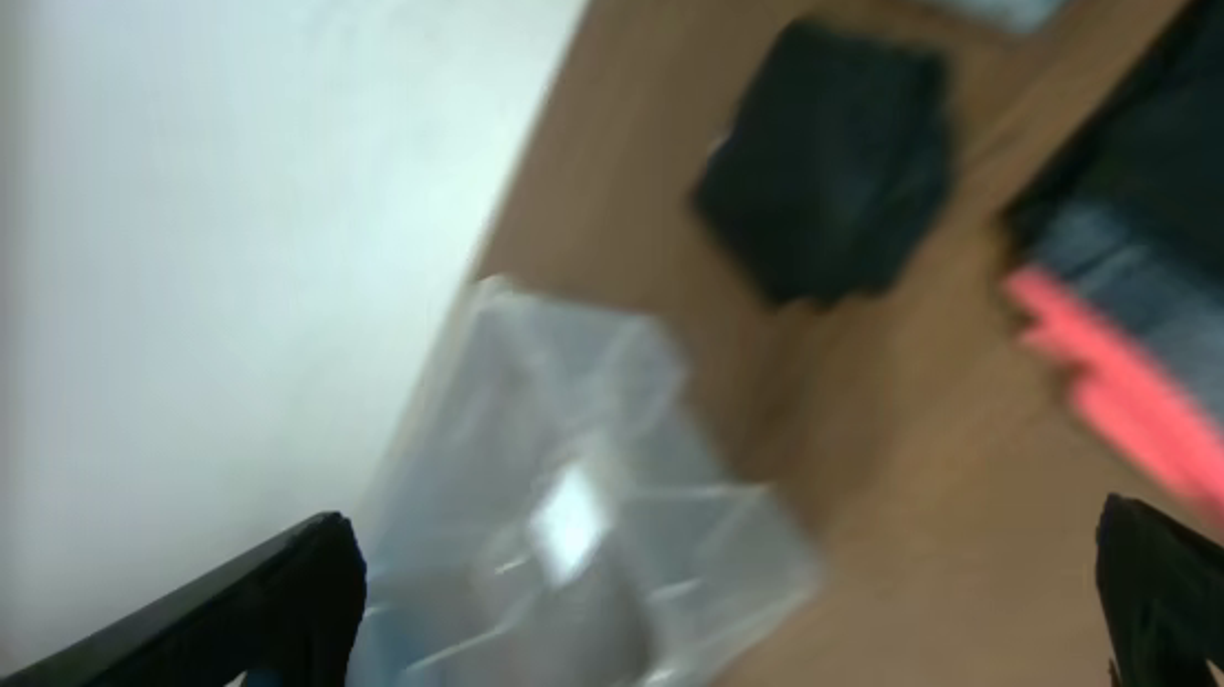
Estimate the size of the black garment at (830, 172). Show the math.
Physical size: about 15.9 cm
Endpoints: (766, 294), (898, 47)
Size in pixels = sqrt((898 - 766)^2 + (294 - 47)^2) = 280 px
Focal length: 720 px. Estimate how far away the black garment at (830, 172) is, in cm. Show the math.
Depth = focal length * physical size / size in pixels = 720 * 15.9 / 280 = 40.9 cm
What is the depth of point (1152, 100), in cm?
29.9
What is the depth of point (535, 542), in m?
0.655
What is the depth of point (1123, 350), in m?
0.277
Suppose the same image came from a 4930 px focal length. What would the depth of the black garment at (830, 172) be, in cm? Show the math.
Depth = focal length * physical size / size in pixels = 4930 * 15.9 / 280 = 280.0 cm
